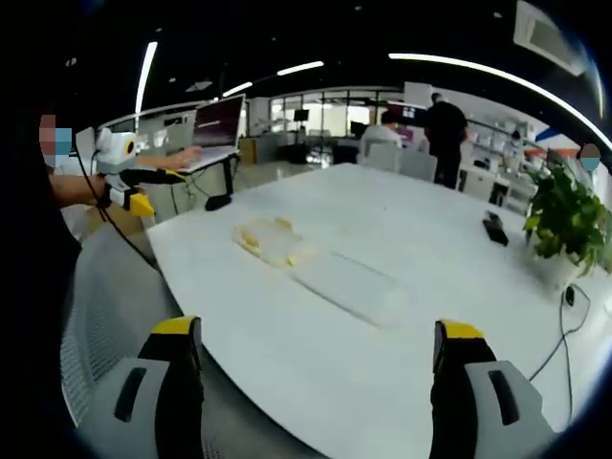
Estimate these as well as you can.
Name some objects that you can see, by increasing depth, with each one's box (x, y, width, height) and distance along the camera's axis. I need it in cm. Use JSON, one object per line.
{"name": "black computer mouse", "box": [205, 194, 26, 17], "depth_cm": 60.1}
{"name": "laptop", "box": [178, 95, 67, 79], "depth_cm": 72.6}
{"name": "white chair", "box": [400, 148, 37, 34], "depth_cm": 109.9}
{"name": "white chair", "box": [363, 142, 39, 31], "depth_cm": 117.5}
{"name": "white chair", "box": [463, 170, 32, 32], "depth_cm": 211.5}
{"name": "black monitor", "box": [401, 106, 25, 21], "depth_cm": 272.1}
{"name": "black monitor", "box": [294, 110, 15, 11], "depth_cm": 463.3}
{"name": "black monitor", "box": [350, 121, 18, 17], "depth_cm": 474.3}

